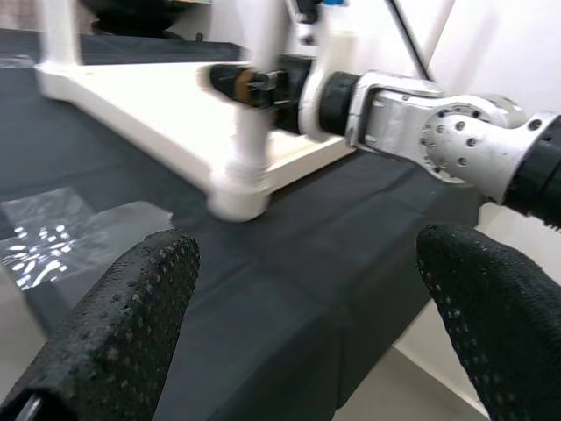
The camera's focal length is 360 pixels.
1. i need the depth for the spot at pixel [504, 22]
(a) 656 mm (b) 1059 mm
a
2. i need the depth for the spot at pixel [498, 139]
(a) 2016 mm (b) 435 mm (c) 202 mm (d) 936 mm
c
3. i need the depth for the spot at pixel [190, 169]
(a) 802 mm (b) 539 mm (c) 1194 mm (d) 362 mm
d
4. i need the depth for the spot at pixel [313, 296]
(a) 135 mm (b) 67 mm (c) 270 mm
c
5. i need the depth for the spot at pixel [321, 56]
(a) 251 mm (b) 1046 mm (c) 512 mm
a
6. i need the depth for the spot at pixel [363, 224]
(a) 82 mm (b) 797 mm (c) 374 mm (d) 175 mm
c
